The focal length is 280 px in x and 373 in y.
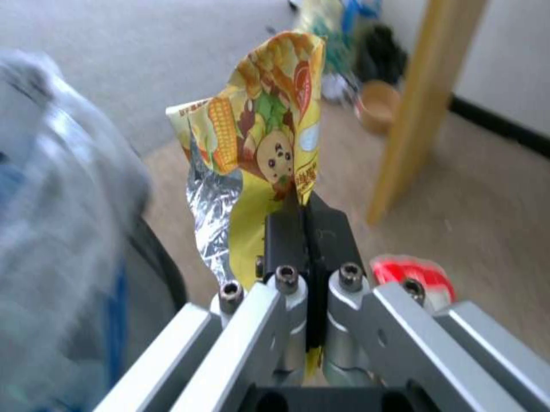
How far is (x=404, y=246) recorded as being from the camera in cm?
61.8

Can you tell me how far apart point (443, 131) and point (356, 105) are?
288 mm

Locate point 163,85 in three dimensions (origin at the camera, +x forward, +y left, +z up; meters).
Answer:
(0.976, 0.396, 0.320)

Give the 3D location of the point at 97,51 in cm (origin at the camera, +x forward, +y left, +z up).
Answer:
(110.9, 72.1, 46.8)

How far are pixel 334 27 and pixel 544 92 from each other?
2.273 ft

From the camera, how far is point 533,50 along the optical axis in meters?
0.844

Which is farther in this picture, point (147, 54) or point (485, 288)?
point (147, 54)

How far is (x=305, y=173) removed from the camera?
122mm

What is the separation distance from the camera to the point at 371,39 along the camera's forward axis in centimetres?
100.7

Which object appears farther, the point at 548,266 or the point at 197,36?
the point at 197,36

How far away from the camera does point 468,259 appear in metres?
0.606

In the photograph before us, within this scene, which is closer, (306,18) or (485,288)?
(485,288)

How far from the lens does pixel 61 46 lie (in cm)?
111.9

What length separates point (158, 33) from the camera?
1.236 metres

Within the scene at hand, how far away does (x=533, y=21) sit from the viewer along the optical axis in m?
0.824

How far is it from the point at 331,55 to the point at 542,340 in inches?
34.41

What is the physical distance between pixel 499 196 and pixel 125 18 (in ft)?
5.229
